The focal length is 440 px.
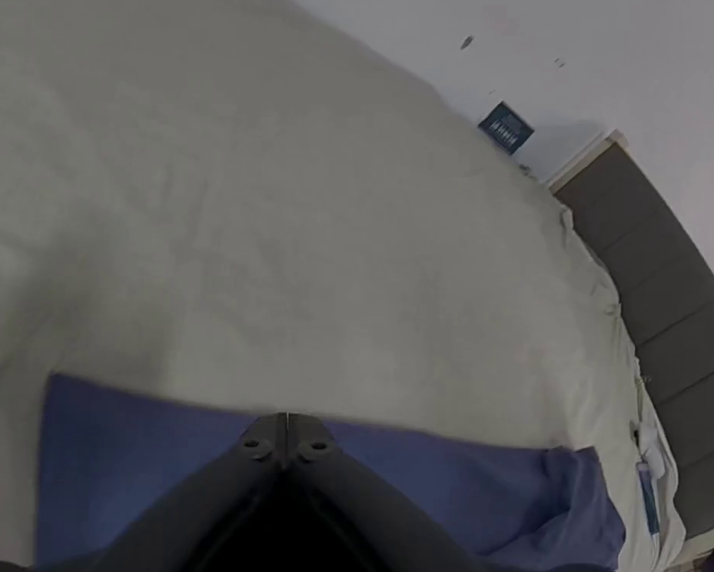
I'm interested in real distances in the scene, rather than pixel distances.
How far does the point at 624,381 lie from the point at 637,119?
988 mm

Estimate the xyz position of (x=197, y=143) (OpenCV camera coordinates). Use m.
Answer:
(-0.145, -0.130, 0.366)

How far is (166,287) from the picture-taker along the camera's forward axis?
0.277 meters

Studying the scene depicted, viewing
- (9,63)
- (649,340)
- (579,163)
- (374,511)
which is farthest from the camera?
(579,163)

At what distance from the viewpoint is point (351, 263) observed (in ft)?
1.417

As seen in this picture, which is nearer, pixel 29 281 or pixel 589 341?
pixel 29 281

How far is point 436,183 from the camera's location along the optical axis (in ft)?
2.319

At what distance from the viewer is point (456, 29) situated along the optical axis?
1039 millimetres

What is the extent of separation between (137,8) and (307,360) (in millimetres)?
463

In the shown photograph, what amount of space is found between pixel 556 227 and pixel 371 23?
0.733 m

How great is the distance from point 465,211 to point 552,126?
844mm

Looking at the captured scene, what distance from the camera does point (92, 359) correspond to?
21.7cm

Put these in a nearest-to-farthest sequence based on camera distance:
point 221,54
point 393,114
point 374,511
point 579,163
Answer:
point 374,511, point 221,54, point 393,114, point 579,163

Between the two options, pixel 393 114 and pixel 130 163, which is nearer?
pixel 130 163

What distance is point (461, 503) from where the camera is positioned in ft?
1.135

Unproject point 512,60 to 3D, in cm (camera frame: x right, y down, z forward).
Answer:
(47.7, -63.7, 111.8)

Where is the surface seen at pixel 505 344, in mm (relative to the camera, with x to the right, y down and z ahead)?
(203, 82, 578)

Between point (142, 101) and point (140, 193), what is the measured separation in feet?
0.378

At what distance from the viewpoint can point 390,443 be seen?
339mm

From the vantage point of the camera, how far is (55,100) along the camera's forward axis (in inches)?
10.75

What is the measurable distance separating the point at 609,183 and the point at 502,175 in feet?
1.512

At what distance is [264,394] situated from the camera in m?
0.291

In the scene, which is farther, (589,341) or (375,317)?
(589,341)
